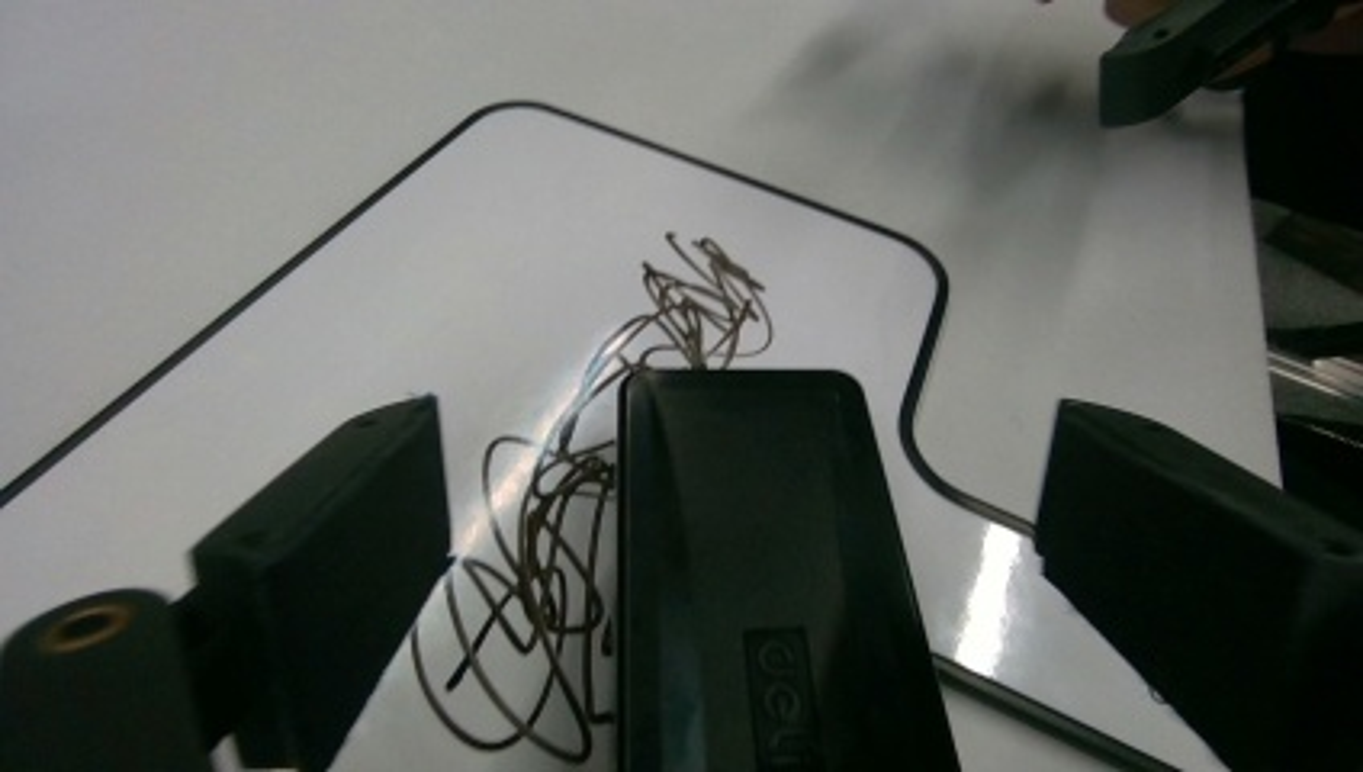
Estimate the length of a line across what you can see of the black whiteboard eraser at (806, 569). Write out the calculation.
True size: about 4.8 cm
Opposite edges: (622, 569), (908, 569)
Size in the image = 908 - 622 = 286 px
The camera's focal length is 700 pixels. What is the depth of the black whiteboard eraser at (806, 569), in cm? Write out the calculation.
Depth = focal length * true size / size in the image = 700 * 4.8 / 286 = 11.7 cm
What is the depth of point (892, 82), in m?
0.280
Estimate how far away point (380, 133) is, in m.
0.228
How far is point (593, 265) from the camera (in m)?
0.195
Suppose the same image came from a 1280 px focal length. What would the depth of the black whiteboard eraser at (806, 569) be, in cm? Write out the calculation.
Depth = focal length * true size / size in the image = 1280 * 4.8 / 286 = 21.5 cm
